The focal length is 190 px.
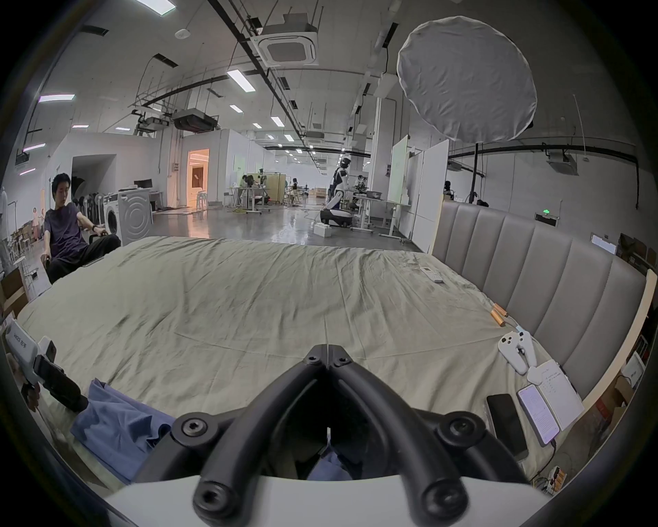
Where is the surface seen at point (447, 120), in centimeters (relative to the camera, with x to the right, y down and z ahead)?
(72.9, -88.6, 83.8)

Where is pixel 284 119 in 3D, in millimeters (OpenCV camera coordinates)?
(-1725, -5590, 6090)

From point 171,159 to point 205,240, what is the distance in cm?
741.9

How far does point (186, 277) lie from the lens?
1.864ft

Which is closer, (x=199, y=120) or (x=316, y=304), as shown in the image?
(x=316, y=304)

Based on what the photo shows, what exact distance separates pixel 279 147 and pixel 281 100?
81.91 inches

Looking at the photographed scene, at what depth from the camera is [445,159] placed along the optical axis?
2134 mm

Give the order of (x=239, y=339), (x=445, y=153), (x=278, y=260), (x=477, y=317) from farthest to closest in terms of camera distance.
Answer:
1. (x=445, y=153)
2. (x=278, y=260)
3. (x=477, y=317)
4. (x=239, y=339)

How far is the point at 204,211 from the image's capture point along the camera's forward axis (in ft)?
17.764

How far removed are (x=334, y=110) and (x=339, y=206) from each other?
4.847 m

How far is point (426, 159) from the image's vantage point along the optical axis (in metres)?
2.813

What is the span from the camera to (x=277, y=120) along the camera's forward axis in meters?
5.877

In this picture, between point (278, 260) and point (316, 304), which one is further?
point (278, 260)

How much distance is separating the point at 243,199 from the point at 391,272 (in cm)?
657.4

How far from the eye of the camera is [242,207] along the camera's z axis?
19.339 feet

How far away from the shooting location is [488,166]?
5426 mm

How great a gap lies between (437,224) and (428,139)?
258.42 inches

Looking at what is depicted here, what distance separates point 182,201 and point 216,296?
792.5 centimetres

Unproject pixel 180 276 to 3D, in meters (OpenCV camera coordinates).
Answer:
(-0.537, 0.044, 0.567)

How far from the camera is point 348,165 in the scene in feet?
12.707

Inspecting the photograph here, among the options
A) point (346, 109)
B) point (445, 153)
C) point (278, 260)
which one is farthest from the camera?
point (346, 109)

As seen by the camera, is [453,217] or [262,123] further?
[262,123]

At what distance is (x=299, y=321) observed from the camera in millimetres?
453
